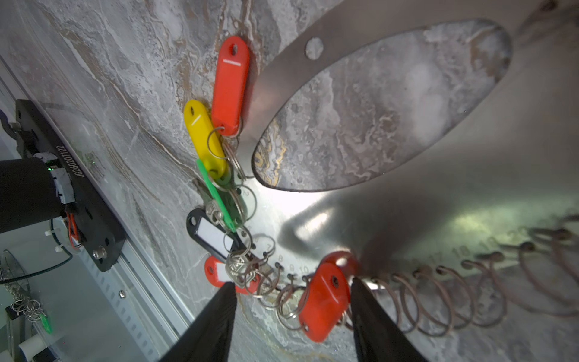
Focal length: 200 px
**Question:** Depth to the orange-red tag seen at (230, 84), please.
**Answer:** roughly 0.111 m

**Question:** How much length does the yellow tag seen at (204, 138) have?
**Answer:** roughly 0.049 m

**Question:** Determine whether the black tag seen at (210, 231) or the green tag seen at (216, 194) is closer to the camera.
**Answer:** the green tag

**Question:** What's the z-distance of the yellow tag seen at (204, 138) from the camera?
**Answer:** roughly 0.125 m

